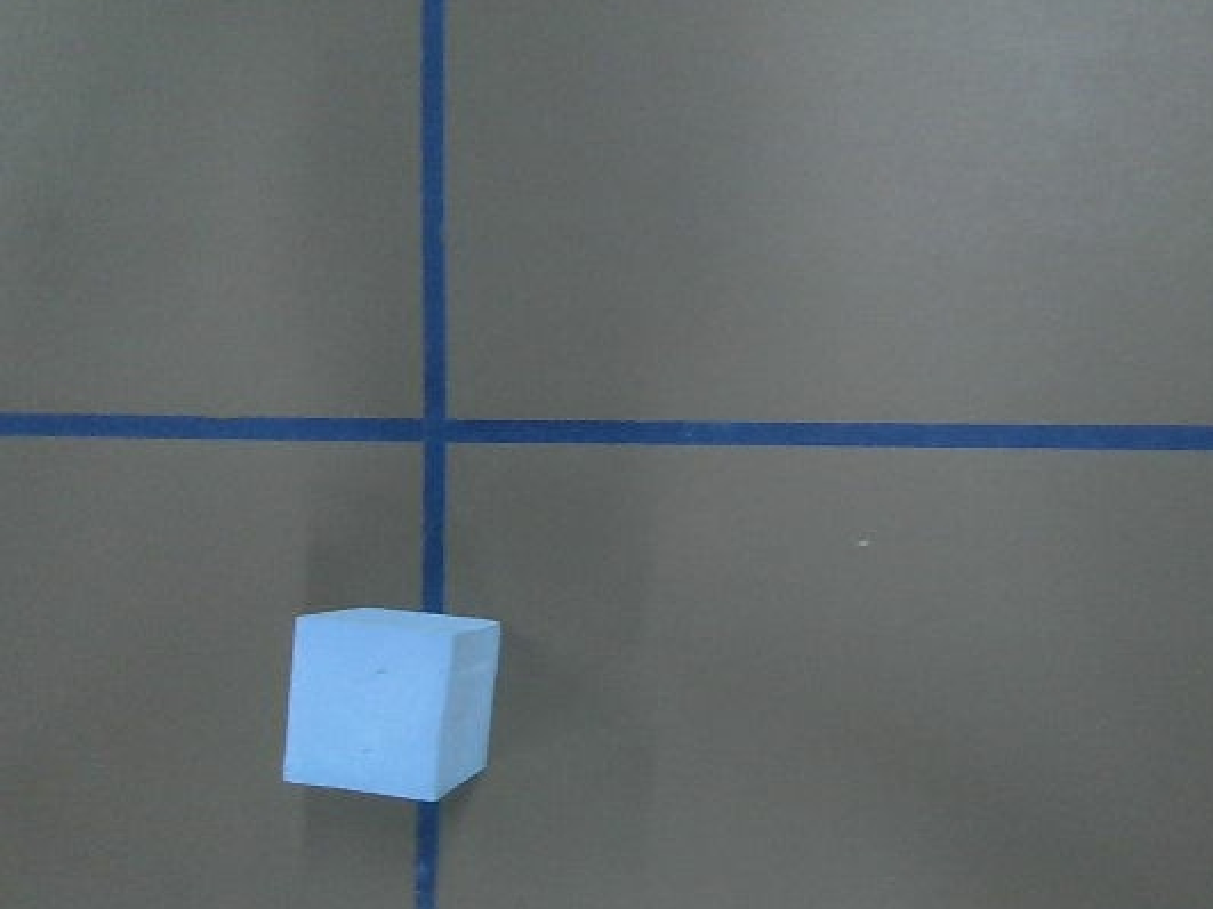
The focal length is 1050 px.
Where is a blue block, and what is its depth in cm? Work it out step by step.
Position in the image: (389, 686)
Endpoints: (290, 692), (490, 713)
Apparent size = √((490 - 290)² + (713 - 692)²) = 201 px
Real size ≈ 7.7 cm
Depth = focal length · real size / apparent size = 1050 · 7.7 / 201 = 40.2 cm
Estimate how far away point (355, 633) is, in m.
0.39
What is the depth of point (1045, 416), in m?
0.42
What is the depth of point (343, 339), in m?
0.45
